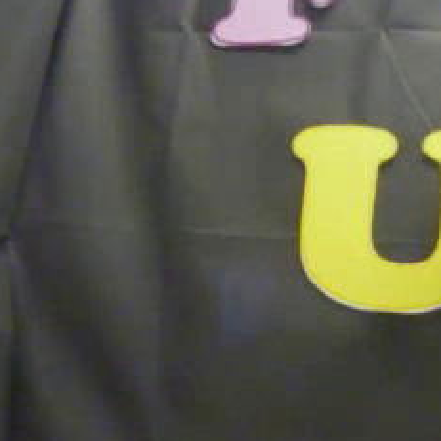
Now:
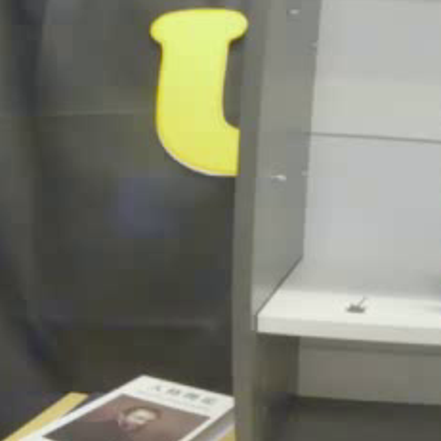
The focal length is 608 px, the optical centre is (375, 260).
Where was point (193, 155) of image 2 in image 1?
[342, 288]
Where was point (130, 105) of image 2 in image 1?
[271, 228]
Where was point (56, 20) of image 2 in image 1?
[185, 123]
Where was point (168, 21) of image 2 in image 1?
[311, 136]
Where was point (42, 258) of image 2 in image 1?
[171, 382]
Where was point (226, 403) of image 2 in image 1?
out of view
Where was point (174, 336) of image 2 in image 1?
out of view
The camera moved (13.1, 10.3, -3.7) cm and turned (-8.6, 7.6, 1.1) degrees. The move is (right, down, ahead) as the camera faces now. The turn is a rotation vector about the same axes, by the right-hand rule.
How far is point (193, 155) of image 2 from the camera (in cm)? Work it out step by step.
Same point in image 1: (342, 288)
Lens distortion: too large to triangulate
Depth by eye ~ 98.6 cm
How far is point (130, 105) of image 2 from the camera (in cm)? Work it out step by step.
Same point in image 1: (271, 228)
Lens distortion: too large to triangulate
Depth by eye ~ 98.5 cm
